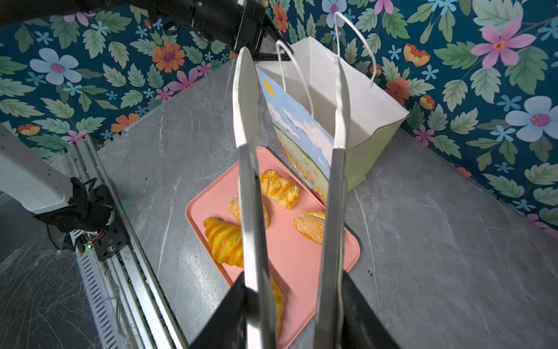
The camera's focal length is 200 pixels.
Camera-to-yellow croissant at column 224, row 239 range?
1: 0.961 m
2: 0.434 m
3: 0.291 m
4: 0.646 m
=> 2
